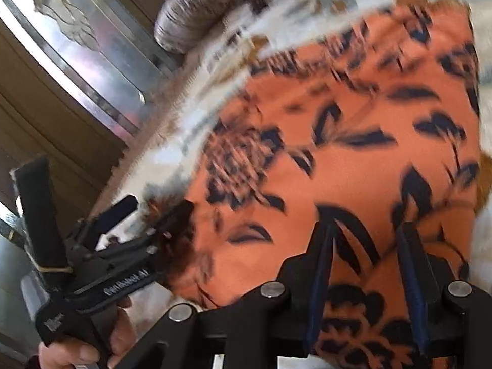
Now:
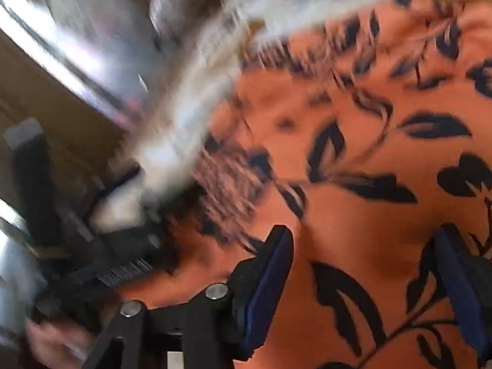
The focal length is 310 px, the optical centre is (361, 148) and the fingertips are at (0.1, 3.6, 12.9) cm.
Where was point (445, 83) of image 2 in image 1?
[420, 68]
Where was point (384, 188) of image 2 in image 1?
[374, 141]
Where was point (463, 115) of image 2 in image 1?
[433, 88]
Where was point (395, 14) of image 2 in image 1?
[380, 19]
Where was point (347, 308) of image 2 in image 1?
[346, 237]
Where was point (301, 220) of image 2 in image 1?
[309, 174]
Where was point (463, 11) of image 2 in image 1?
[434, 13]
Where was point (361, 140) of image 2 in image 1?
[355, 110]
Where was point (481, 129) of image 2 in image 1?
[448, 98]
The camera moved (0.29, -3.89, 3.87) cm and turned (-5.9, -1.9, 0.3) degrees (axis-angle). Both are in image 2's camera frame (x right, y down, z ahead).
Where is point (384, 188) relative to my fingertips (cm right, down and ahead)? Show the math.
Match in image 1: (374, 141)
Lens distortion: small
With the camera's turn undone = (374, 141) rotated by (5.9, 1.9, -0.3) degrees = (384, 109)
Disparity in y = 109 - 188 = -79 px
Pixels from centre = 109 - 148 = -39 px
Depth = (focal length * move down - pixels from centre * move ahead) / disparity = (310 * (-3.89) - (-39) * 3.87) / (-79) = (-1205.9 - (-150.93)) / (-79) = -1054.97 / (-79) = 13.4 cm
Right of the camera = (x - centre x) * depth / focal length = (384 - 361) * 13.4 / 310 = 1.0 cm
Down from the camera = (y - centre y) * depth / focal length = (188 - 148) * 13.4 / 310 = 1.7 cm
Offset = (right, down, depth) - fingertips = (1.0, 1.7, 13.4) - (0.1, 3.6, 12.9) = (0.9, -1.9, 0.5) cm
Is that point where the fingertips would close? maybe
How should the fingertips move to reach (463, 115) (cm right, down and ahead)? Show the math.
Match in image 1: (433, 88)
Lens distortion: small
With the camera's turn undone = (433, 88) rotated by (5.9, 1.9, -0.3) degrees = (446, 53)
Disparity in y = 53 - 115 = -62 px
Pixels from centre = 53 - 148 = -95 px
Depth = (focal length * move down - pixels from centre * move ahead) / disparity = (310 * (-3.89) - (-95) * 3.87) / (-62) = (-1205.9 - (-367.65)) / (-62) = -838.25 / (-62) = 13.5 cm
Right of the camera = (x - centre x) * depth / focal length = (463 - 361) * 13.5 / 310 = 4.4 cm
Down from the camera = (y - centre y) * depth / focal length = (115 - 148) * 13.5 / 310 = -1.4 cm
Offset = (right, down, depth) - fingertips = (4.4, -1.4, 13.5) - (0.1, 3.6, 12.9) = (4.3, -5.0, 0.6) cm
Is that point where the fingertips would close? no
